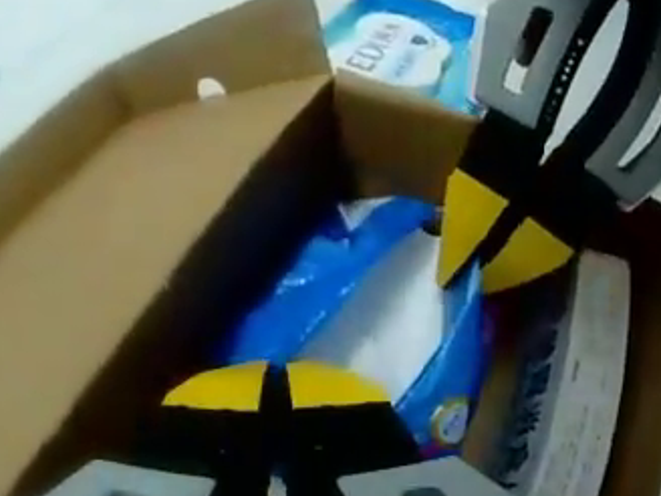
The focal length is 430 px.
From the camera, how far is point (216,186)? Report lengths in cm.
~12.6 centimeters
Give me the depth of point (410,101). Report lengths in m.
~0.147 meters
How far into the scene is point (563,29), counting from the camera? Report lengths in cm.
~9.5 centimeters
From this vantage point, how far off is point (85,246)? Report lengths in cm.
~14.0 centimeters
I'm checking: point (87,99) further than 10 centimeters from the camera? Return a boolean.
true
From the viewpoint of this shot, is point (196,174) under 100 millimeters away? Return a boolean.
false
